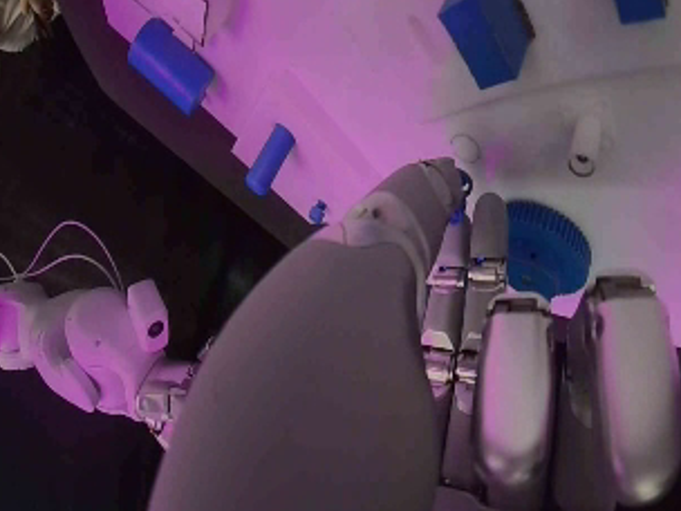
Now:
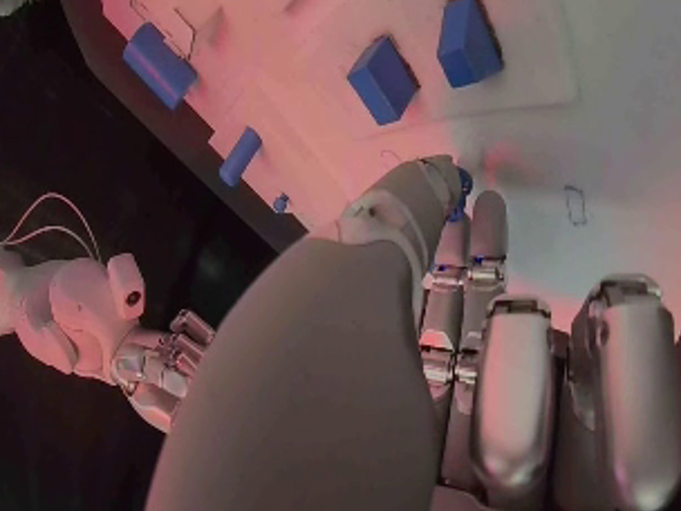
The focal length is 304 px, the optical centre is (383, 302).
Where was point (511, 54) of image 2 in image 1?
out of view
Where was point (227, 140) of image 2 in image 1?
[252, 144]
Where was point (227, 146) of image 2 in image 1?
[253, 152]
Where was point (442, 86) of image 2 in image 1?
[565, 32]
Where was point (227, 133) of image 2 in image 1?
[252, 135]
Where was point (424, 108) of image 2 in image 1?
[533, 66]
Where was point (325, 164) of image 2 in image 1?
[374, 161]
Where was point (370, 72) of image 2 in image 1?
[479, 2]
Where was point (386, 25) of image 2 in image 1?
out of view
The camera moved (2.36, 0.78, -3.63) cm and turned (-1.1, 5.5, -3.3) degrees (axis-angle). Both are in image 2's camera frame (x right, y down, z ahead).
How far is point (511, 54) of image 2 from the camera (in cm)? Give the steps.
Same point in image 1: out of view, so can't triangulate
Estimated depth ~ 7.6 cm
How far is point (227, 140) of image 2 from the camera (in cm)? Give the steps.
Same point in image 1: (252, 144)
Lens distortion: too large to triangulate
Estimated depth ~ 24.4 cm
